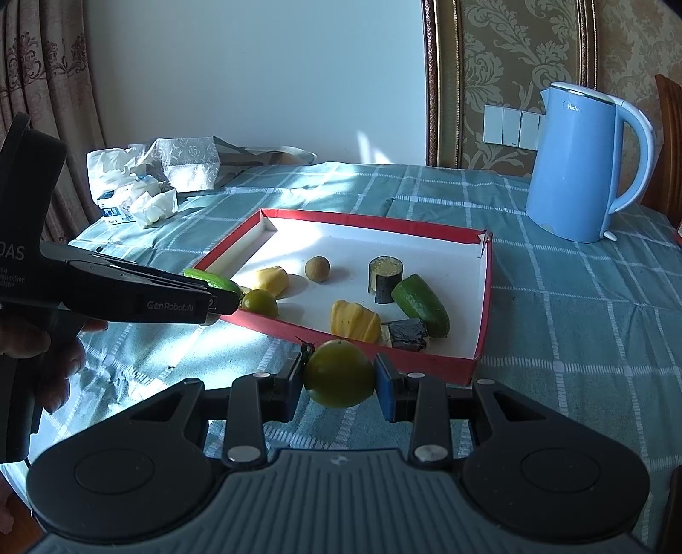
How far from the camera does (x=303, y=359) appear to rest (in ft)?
0.434

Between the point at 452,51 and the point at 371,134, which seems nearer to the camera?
the point at 452,51

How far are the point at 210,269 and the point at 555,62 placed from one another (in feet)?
2.593

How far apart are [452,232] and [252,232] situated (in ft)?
0.883

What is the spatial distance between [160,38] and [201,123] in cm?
37.0

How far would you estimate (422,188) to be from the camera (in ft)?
1.788

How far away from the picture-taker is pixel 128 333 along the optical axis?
1.013 ft

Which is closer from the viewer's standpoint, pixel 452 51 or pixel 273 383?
pixel 273 383

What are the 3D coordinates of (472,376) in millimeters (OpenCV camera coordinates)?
(113, 78, 243)

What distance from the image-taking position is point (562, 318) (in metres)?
0.277

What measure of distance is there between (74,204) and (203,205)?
75.5 centimetres

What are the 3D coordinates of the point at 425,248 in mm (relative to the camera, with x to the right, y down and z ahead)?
(108, -43, 380)

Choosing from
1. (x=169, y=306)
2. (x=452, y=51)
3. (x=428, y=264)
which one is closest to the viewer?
(x=169, y=306)

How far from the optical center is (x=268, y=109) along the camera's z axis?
2.597 feet

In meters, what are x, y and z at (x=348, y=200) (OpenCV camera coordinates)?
(0.018, -0.141, 0.526)

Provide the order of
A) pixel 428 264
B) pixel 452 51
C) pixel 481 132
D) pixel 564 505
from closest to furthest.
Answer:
1. pixel 564 505
2. pixel 428 264
3. pixel 452 51
4. pixel 481 132

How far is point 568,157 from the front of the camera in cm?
34.6

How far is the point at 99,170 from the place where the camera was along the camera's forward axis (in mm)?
539

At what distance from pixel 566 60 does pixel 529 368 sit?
686 mm

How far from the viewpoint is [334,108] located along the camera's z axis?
74.8 cm

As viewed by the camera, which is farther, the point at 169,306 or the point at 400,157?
the point at 400,157

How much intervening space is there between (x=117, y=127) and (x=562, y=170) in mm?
1420

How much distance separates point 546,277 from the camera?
331 mm
